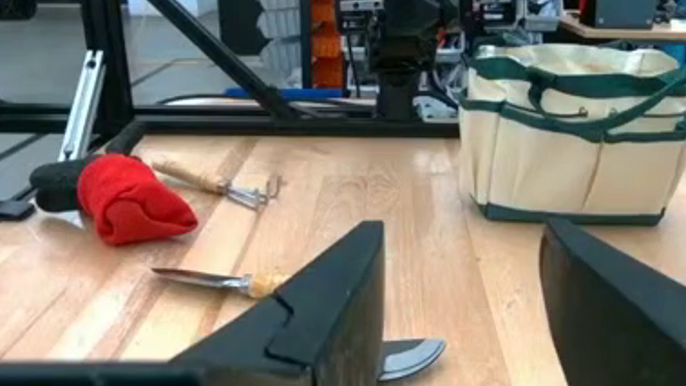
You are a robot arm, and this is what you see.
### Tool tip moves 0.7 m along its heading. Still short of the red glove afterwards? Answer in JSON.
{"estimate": false}

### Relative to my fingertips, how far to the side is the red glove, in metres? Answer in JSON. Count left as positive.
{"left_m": 0.221}

